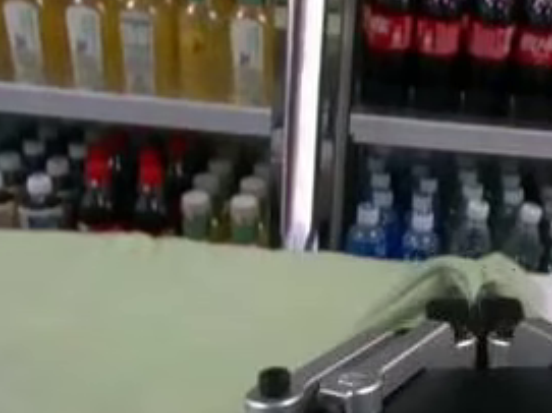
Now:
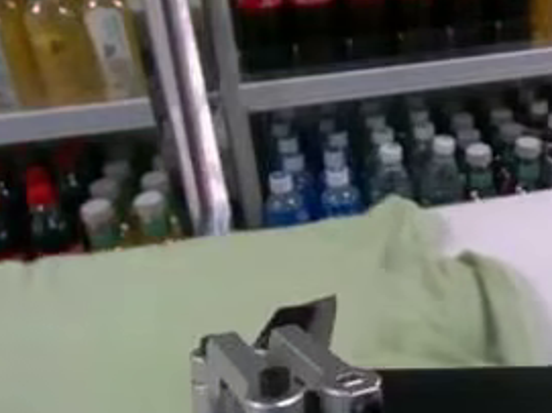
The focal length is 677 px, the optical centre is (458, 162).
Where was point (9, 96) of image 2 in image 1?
[148, 81]
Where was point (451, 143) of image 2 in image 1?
[537, 213]
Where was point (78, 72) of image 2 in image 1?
[212, 72]
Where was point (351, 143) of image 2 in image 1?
[440, 192]
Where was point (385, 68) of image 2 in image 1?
[491, 127]
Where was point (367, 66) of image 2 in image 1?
[474, 121]
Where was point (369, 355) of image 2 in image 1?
hidden
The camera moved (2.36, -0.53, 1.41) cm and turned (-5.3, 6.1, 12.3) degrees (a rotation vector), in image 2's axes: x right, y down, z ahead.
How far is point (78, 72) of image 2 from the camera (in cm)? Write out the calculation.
In image 1: (212, 72)
Lens distortion: small
With the camera's turn undone = (212, 72) rotated by (5.3, -6.1, -12.3) degrees = (102, 68)
Parallax in x = 102 − 78 = 24 px
Pixels from centre = 102 − 458 = -356 px
Depth = (focal length × move right − pixels from centre × move ahead) / parallax = (677 × 2.36 − (-356) × 1.41) / 24 = (1597.72 − (-501.96)) / 24 = 2099.68 / 24 = 87.5 cm
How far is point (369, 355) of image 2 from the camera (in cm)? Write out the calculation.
In image 1: hidden, so can't triangulate
Depth ≈ 32.7 cm
